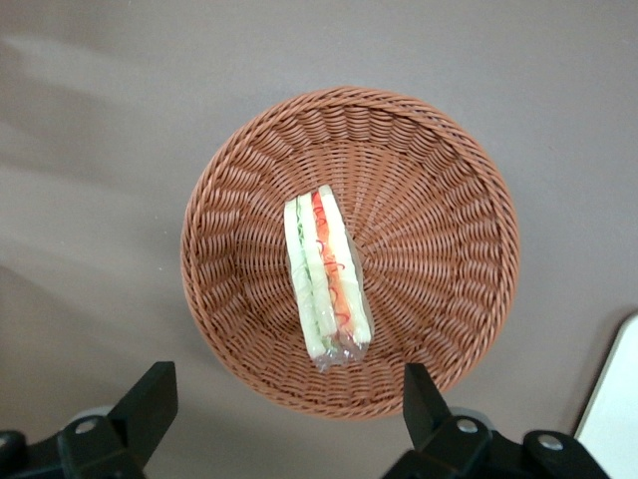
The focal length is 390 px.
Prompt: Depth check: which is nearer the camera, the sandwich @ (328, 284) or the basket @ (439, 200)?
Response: sandwich

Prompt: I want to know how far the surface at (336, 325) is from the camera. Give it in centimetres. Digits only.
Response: 27.3

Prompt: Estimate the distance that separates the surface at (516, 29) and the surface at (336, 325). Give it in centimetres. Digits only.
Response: 31.7

